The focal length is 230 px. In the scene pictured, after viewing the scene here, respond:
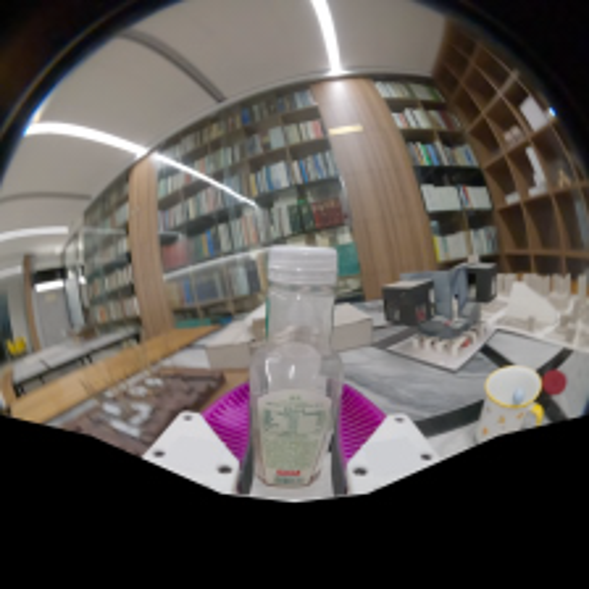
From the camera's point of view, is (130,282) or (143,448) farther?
(130,282)

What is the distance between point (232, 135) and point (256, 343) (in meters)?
2.558

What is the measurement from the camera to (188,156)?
2.320 meters

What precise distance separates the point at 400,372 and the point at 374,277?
66.07 inches

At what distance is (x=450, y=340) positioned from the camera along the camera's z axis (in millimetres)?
475

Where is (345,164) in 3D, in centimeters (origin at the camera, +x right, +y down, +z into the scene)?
(49.5, -125.9, 194.9)

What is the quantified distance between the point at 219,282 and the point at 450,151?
299.5 centimetres

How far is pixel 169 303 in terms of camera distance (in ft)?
8.651

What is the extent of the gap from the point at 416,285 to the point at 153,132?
145.58 inches

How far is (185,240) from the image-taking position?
2.455 metres

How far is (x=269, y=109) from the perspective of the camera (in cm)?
201.2

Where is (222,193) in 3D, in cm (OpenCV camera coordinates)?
(-80.0, -110.7, 227.7)

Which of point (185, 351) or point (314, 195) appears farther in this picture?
point (314, 195)

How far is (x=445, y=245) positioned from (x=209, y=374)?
2.236 meters

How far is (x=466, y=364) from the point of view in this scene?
0.397 metres

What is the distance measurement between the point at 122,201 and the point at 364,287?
3.739m

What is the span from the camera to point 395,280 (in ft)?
6.558

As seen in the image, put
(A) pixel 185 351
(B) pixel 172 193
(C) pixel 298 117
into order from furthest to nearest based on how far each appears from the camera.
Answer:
1. (B) pixel 172 193
2. (C) pixel 298 117
3. (A) pixel 185 351

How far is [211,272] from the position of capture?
95.92 inches

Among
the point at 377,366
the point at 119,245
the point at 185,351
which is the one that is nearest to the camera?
the point at 377,366

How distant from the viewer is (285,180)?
211.2 centimetres

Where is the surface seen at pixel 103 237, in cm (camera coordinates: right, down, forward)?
(-329.5, -96.2, 280.8)

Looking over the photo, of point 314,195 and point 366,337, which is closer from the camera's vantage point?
point 366,337
